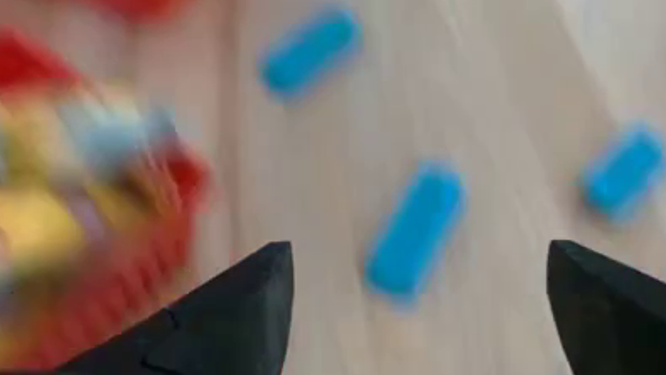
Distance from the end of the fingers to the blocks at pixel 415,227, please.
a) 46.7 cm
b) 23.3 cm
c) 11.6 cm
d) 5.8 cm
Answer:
c) 11.6 cm
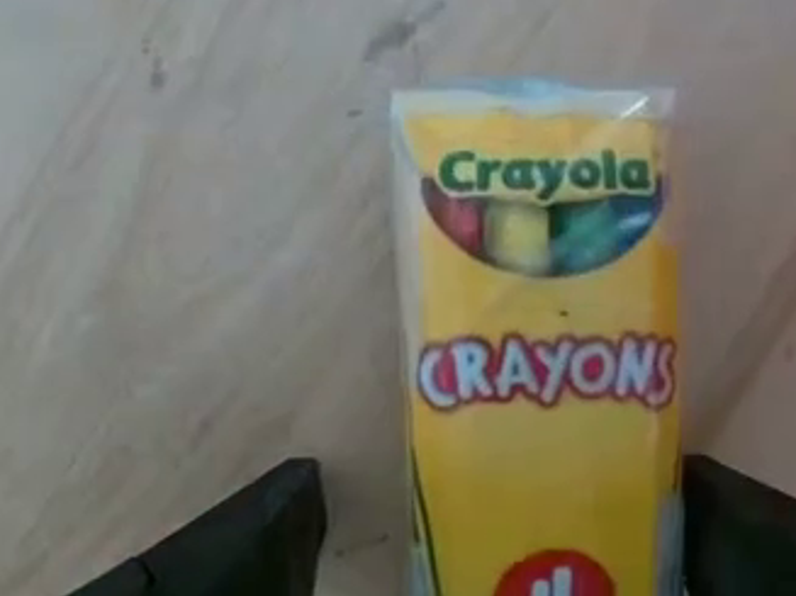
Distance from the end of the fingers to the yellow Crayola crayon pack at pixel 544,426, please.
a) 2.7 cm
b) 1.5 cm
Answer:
a) 2.7 cm
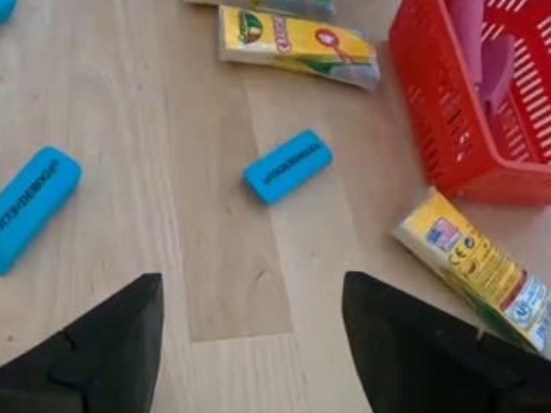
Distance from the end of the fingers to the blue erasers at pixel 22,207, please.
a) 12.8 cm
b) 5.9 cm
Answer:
a) 12.8 cm
